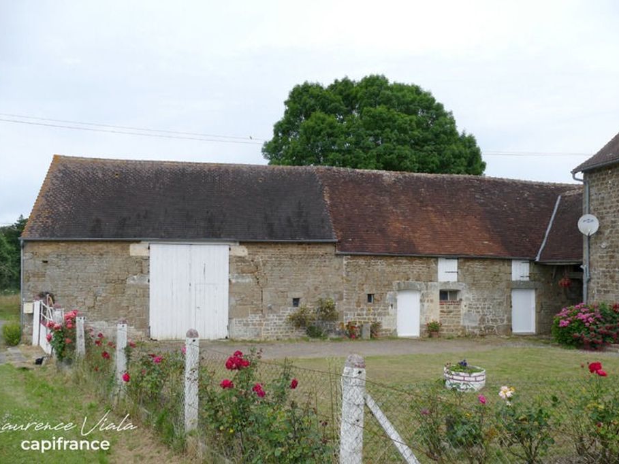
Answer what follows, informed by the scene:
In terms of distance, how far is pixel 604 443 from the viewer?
505 centimetres

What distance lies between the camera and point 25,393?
9.43m

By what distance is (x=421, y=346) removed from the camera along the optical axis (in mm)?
17507

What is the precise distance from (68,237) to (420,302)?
11.0 meters

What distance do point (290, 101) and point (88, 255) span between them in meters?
17.1

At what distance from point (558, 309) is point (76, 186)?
16.7 meters

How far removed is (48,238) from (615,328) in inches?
624

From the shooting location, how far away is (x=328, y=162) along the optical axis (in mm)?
29966

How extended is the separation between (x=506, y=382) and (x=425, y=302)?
31.0ft

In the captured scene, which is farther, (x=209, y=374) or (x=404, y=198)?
(x=404, y=198)

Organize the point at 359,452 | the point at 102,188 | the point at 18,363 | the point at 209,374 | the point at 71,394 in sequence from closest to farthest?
the point at 359,452
the point at 209,374
the point at 71,394
the point at 18,363
the point at 102,188

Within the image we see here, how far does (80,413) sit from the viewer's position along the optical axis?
7977 millimetres

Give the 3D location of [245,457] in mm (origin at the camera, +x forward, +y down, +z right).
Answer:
(5330, 1930, -547)

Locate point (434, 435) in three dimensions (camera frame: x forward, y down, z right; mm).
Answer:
(5271, 1726, 1061)

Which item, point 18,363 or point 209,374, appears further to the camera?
point 18,363

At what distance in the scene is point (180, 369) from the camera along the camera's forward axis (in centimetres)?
719

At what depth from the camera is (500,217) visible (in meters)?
22.5

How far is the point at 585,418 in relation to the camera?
6949mm

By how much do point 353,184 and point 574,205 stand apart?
798 cm

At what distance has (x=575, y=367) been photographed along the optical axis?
13.2 metres

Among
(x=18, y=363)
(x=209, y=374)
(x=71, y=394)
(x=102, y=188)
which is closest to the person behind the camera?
(x=209, y=374)

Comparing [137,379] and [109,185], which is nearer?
[137,379]

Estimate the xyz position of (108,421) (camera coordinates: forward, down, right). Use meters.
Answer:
(7.58, 2.30, -2.44)
